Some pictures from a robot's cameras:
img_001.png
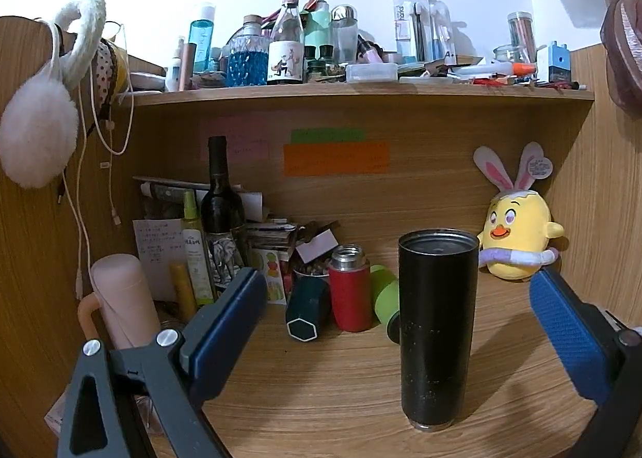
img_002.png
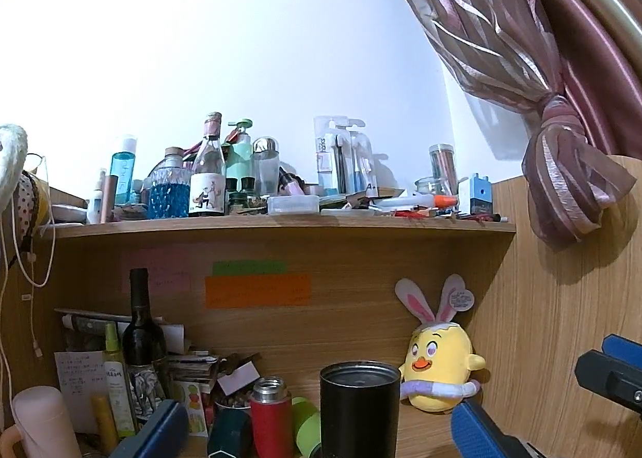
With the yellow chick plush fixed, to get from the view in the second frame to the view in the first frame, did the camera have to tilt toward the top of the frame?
no
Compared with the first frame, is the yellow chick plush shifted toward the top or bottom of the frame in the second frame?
bottom
